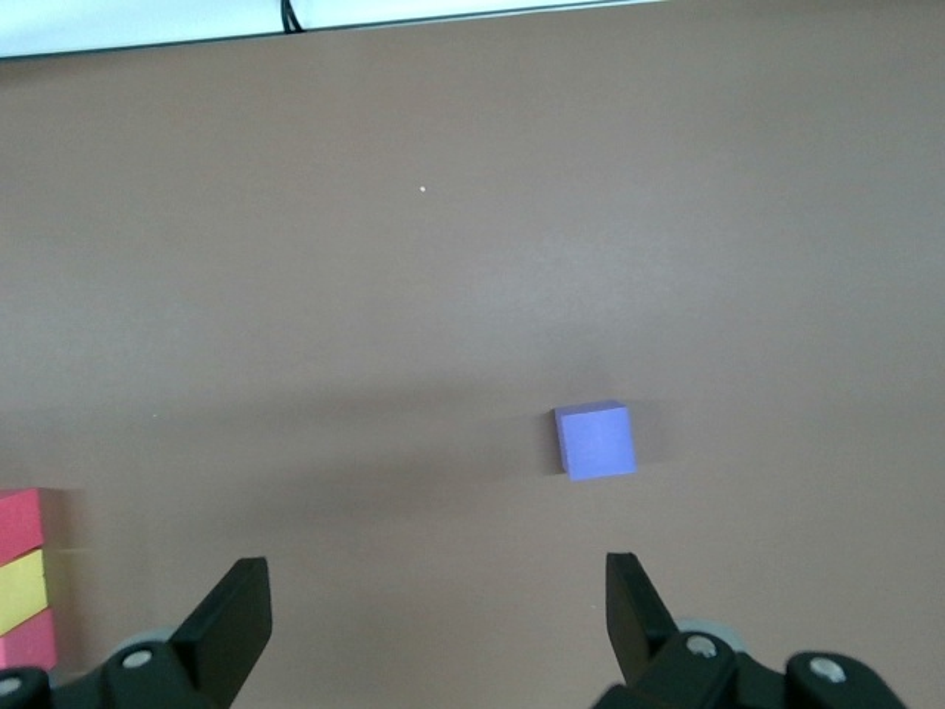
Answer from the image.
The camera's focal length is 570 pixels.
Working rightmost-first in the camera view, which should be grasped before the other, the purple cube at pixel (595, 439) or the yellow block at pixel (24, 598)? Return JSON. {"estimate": "the purple cube"}
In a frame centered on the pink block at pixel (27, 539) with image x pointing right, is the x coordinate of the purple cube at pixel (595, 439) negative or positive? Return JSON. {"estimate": "positive"}
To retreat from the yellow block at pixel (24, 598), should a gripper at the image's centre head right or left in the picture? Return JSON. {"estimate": "right"}
